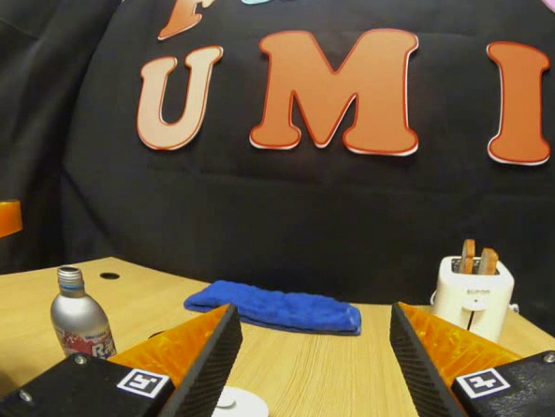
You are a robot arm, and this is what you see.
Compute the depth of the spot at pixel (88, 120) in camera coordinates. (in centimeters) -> 96.2 centimeters
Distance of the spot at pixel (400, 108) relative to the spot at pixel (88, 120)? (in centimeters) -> 110.1 centimeters
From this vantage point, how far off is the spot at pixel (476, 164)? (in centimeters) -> 48.3 centimeters
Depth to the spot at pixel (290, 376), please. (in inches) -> 15.1 inches
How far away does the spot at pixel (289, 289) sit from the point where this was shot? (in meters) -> 0.710 meters
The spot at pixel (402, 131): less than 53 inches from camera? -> Yes
